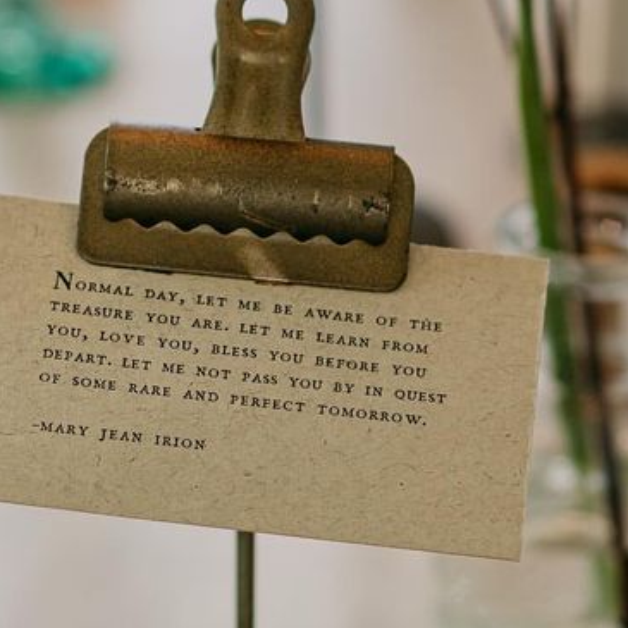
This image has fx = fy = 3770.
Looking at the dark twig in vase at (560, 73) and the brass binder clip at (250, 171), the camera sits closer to the brass binder clip.
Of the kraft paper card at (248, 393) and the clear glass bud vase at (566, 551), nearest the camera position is the kraft paper card.
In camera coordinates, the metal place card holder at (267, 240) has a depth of 0.619 m.
